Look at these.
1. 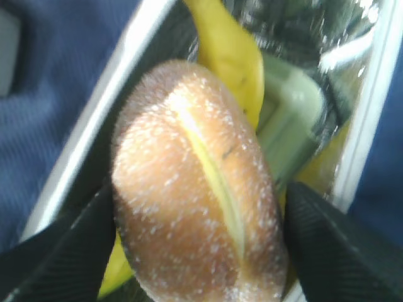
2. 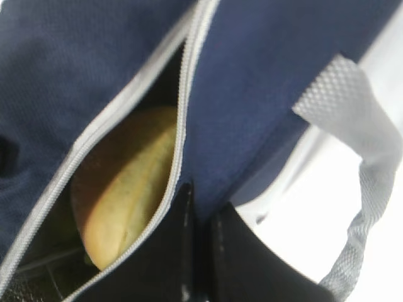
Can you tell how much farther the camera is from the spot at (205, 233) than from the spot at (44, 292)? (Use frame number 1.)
1.3 inches
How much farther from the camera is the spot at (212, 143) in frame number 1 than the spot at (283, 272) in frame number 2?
1.3 inches
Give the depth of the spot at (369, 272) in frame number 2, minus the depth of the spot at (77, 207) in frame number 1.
7.2 inches
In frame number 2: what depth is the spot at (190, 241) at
3.2 inches
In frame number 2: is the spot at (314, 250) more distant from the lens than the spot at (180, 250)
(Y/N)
Y
